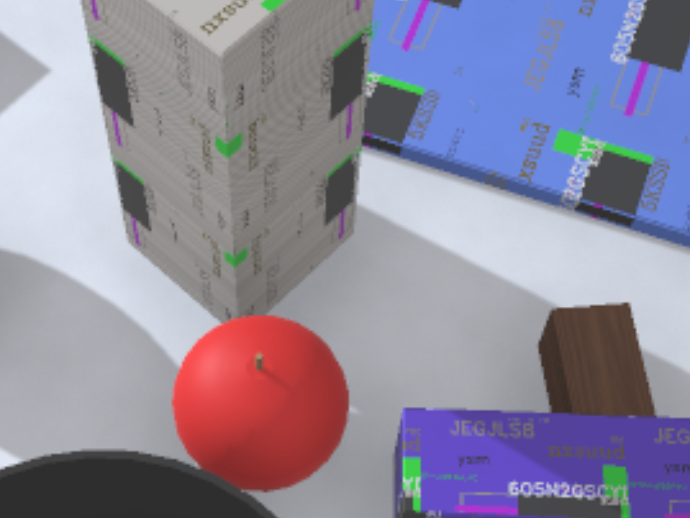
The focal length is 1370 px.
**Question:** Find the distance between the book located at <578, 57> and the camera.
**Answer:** 0.650m

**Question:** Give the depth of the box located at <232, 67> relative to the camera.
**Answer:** 0.425m

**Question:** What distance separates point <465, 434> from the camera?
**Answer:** 0.512m

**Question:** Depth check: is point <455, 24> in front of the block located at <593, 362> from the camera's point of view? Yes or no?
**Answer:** No

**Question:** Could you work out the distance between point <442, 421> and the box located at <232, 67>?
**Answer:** 0.166m

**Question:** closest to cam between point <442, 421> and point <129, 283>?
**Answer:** Point <442, 421>

